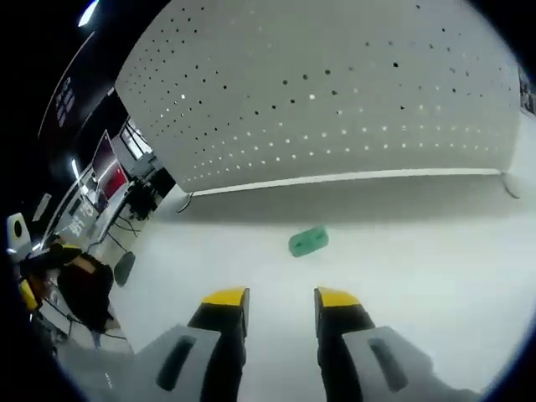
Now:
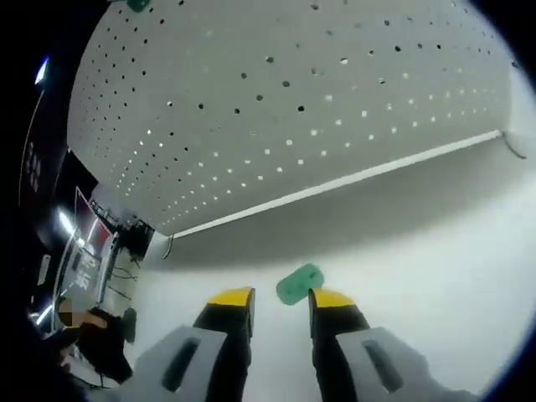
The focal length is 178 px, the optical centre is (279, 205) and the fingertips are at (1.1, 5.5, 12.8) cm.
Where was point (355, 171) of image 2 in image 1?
[365, 170]
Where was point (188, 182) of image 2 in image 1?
[218, 149]
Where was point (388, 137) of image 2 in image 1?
[398, 150]
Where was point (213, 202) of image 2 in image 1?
[236, 170]
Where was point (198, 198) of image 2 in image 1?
[222, 165]
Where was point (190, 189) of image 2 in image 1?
[218, 156]
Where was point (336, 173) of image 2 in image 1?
[350, 168]
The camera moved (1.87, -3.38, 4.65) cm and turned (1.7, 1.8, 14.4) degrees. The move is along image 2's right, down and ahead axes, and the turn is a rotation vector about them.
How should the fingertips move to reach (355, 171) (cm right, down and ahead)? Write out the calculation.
In image 1: (365, 170)
Lens distortion: too large to triangulate
Estimated depth ≈ 18.0 cm
Right of the camera ≈ 8.4 cm
Down from the camera ≈ -3.8 cm
Offset = (right, down, depth) − fingertips = (8.4, -3.8, 18.0) − (1.1, 5.5, 12.8) = (7.3, -9.3, 5.2) cm
Is that point where the fingertips would close? no
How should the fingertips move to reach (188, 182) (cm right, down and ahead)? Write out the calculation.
In image 1: (218, 149)
Lens distortion: too large to triangulate
Estimated depth ≈ 21.4 cm
Right of the camera ≈ -12.2 cm
Down from the camera ≈ -3.2 cm
Offset = (right, down, depth) − fingertips = (-12.2, -3.2, 21.4) − (1.1, 5.5, 12.8) = (-13.3, -8.7, 8.6) cm
Is that point where the fingertips would close? no
